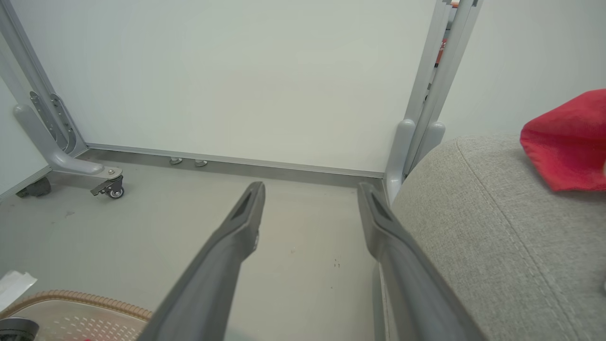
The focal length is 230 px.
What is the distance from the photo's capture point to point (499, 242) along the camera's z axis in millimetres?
161

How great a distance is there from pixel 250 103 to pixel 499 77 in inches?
20.72

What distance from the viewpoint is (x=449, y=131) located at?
1.712 feet

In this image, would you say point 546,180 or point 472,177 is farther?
point 472,177

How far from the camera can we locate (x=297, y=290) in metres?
0.431

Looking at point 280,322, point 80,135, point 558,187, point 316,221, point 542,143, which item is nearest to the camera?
point 558,187

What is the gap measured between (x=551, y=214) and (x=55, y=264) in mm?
773

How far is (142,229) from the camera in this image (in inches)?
20.96

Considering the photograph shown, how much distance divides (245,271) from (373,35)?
52.2cm

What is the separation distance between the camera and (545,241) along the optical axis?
14.3cm

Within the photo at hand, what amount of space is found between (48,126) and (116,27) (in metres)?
0.364

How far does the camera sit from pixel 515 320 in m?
0.128

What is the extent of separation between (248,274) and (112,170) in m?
0.458

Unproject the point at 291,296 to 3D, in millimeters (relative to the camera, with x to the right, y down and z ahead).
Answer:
(-20, 231, 423)

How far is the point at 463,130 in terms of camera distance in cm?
51.5

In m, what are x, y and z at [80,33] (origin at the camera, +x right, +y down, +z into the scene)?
(-0.509, -0.314, 0.501)

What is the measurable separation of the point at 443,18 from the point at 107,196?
0.884 m

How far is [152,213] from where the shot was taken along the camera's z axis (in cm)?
57.2

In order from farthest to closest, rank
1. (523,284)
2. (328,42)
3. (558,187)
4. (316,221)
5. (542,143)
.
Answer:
(316,221) > (328,42) > (542,143) > (558,187) > (523,284)

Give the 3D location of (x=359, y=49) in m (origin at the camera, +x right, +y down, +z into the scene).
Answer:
(0.112, -0.238, 0.454)

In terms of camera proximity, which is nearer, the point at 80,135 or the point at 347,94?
the point at 347,94

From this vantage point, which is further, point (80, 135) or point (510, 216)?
point (80, 135)

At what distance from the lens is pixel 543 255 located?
13.9 centimetres
